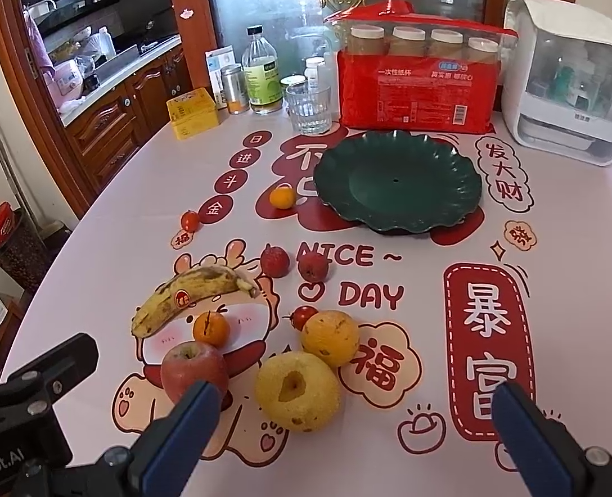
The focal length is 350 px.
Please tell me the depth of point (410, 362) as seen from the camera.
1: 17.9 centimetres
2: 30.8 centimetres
2
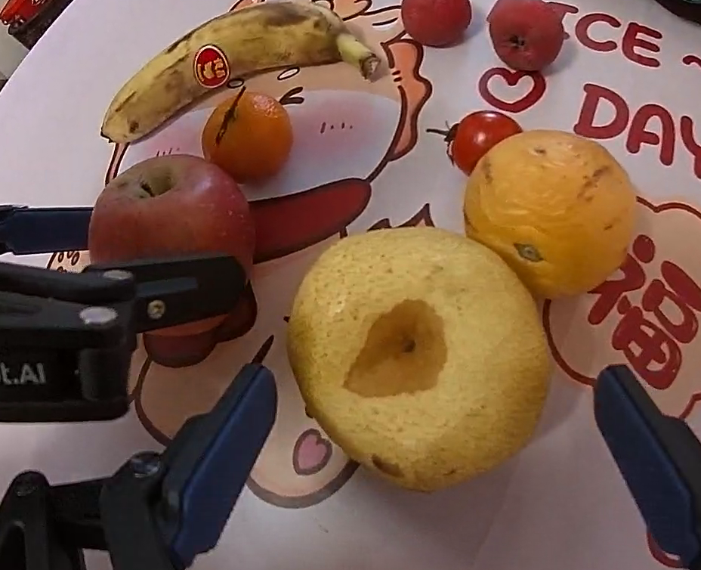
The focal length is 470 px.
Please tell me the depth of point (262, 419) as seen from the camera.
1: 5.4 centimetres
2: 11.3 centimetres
2
